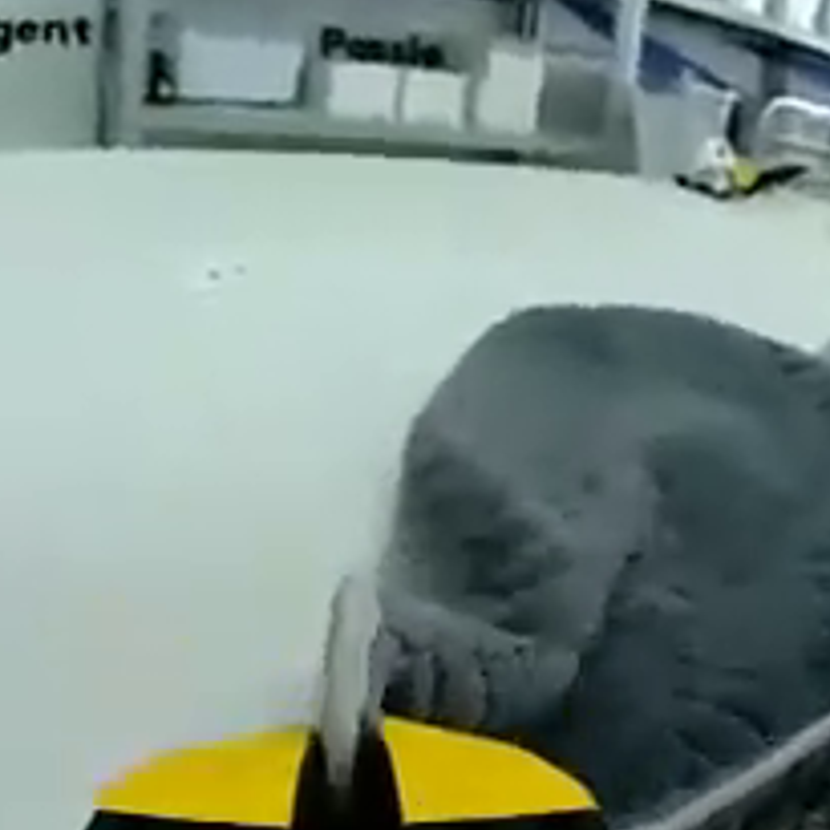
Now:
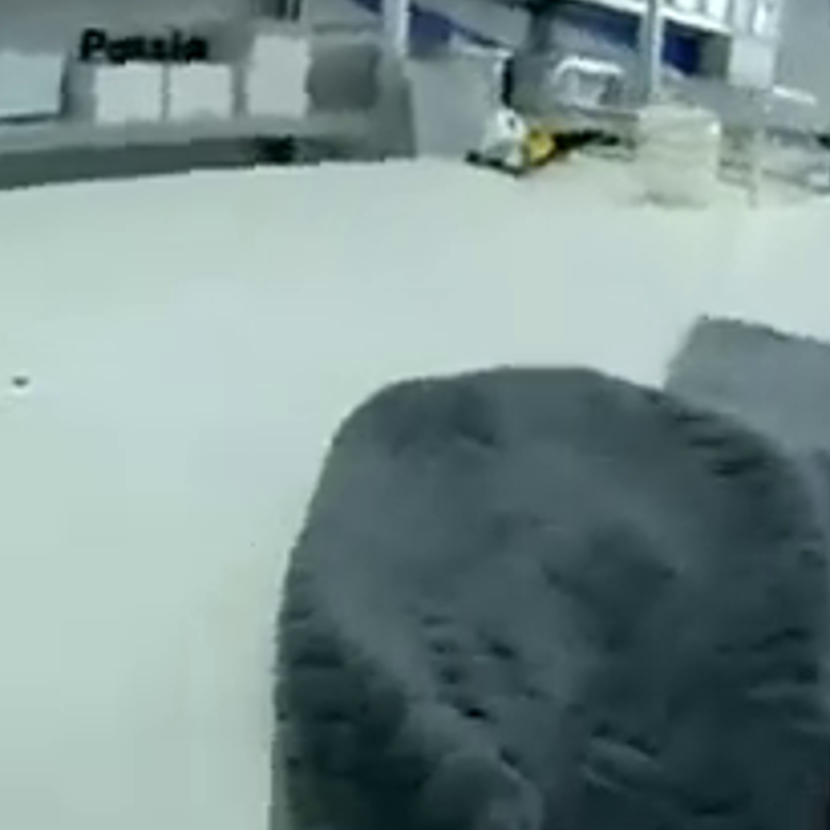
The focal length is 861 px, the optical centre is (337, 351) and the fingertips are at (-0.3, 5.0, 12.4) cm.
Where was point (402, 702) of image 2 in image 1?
[503, 497]
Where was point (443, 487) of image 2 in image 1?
[562, 376]
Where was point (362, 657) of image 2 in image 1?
[472, 468]
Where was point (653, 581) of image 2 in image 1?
[734, 474]
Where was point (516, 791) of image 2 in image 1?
[589, 571]
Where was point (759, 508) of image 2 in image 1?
out of view
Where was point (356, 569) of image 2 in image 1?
[477, 419]
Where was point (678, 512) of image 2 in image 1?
[769, 429]
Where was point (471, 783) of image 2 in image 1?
[554, 554]
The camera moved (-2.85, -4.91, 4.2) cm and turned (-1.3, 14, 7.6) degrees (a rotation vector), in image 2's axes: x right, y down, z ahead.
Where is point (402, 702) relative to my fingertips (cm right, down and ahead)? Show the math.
In image 1: (503, 497)
Lens distortion: too large to triangulate
Estimated depth ≈ 19.2 cm
Right of the camera ≈ 1.6 cm
Down from the camera ≈ 8.3 cm
From the fingertips = (right, down, depth) − fingertips = (1.6, 8.3, 19.2) − (-0.3, 5.0, 12.4) = (1.9, 3.3, 6.8) cm
Would the fingertips close on that exact spot? no
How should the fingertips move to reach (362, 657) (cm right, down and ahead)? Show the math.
In image 1: (472, 468)
Lens distortion: small
Without the rotation = (472, 468) rotated by (1.3, -14, -7.6) degrees = (274, 442)
Shift in y = 442 − 657 = -215 px
Pixels from centre = 442 − 351 = 91 px
Depth = (focal length × move down − pixels from centre × move ahead) / shift = (861 × (-4.91) − 91 × 4.2) / (-215) = (-4227.51 − 382.2) / (-215) = -4609.71 / (-215) = 21.4 cm
Right of the camera ≈ 0.6 cm
Down from the camera ≈ 8.0 cm
From the fingertips = (right, down, depth) − fingertips = (0.6, 8.0, 21.4) − (-0.3, 5.0, 12.4) = (0.9, 3.0, 9.0) cm
Would the fingertips close on that exact spot? no
